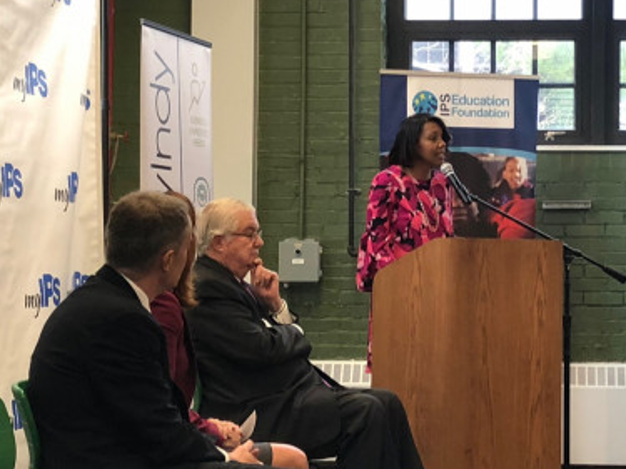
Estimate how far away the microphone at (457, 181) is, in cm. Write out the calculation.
Edges: (442, 164), (471, 203)
Actual span parallel to the image plane ≈ 19.1 cm
Span in pixels = sqrt((471 - 442)^2 + (203 - 164)^2) = 49 px
Focal length ≈ 1110 px
Distance from the camera = focal length * actual span / span in pixels = 1110 * 19.1 / 49 = 432.7 cm
